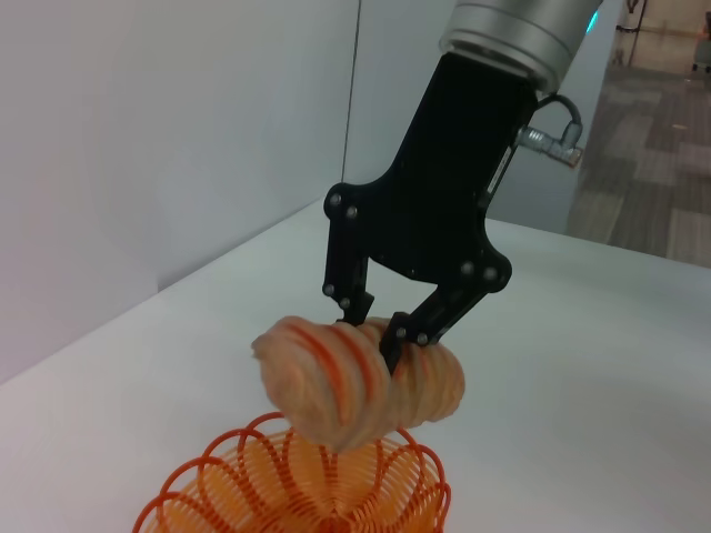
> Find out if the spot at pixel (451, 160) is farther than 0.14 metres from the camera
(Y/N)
Y
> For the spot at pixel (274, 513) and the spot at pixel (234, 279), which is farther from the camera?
the spot at pixel (234, 279)
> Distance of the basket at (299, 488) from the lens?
0.35 metres
